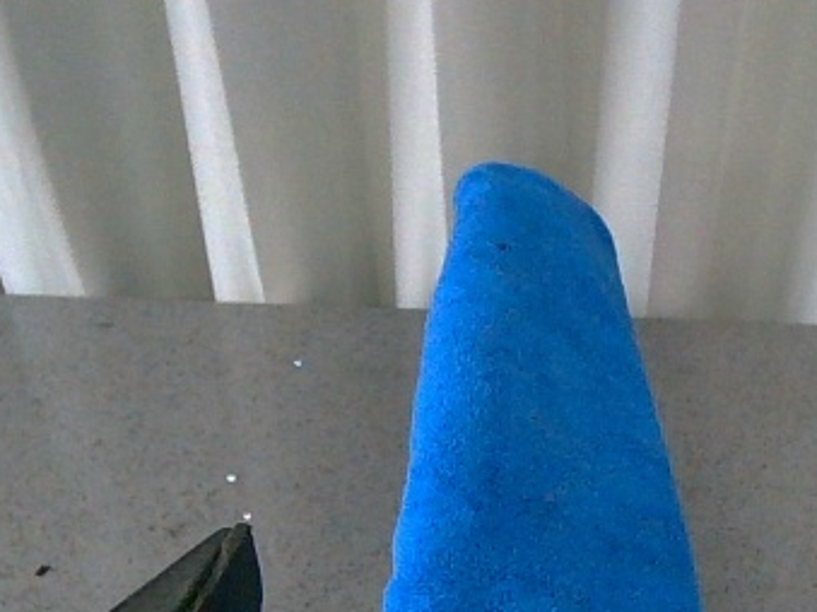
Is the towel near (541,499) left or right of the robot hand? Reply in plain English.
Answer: Left for the towel near (541,499).
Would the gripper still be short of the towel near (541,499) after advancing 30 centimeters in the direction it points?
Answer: No
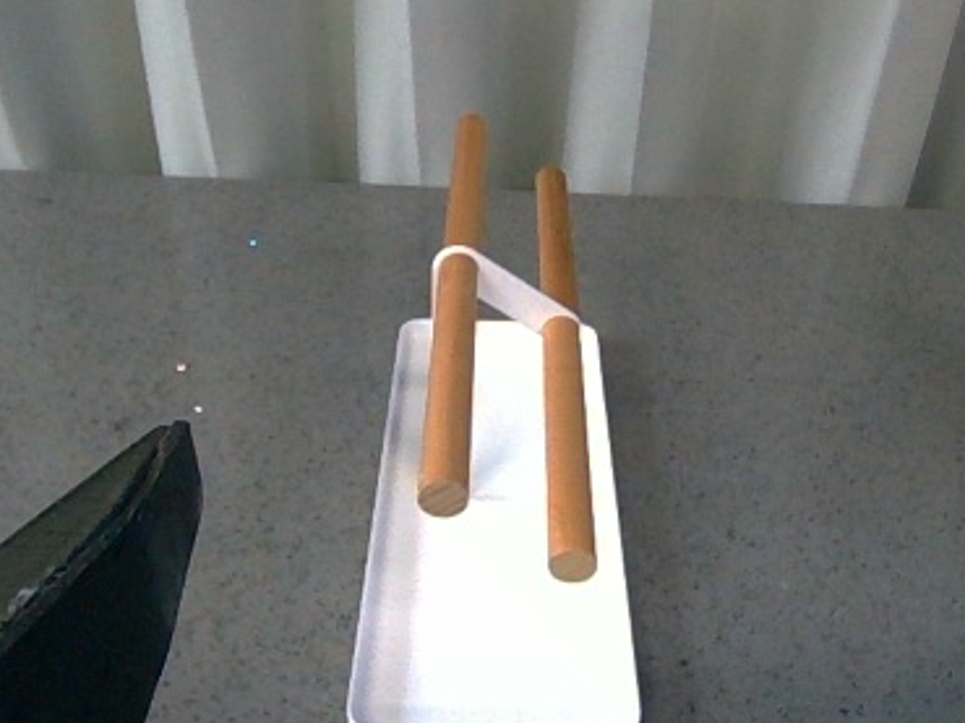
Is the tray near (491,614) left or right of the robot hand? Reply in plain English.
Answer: Left for the tray near (491,614).
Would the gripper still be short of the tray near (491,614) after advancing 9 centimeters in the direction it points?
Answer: Yes
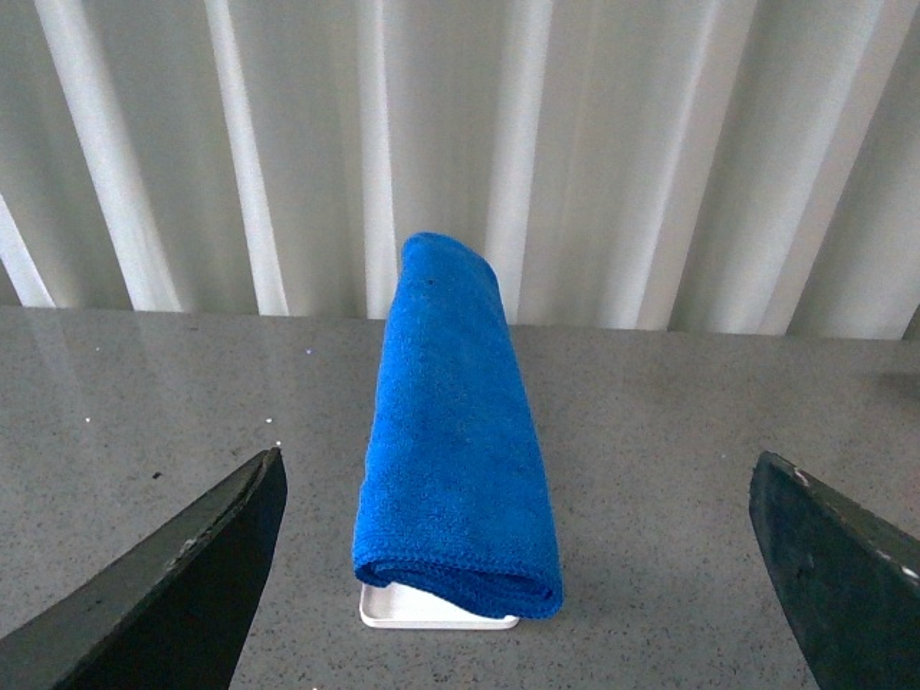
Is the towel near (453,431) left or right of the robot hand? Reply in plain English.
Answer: Left for the towel near (453,431).
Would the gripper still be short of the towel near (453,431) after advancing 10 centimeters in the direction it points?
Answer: Yes
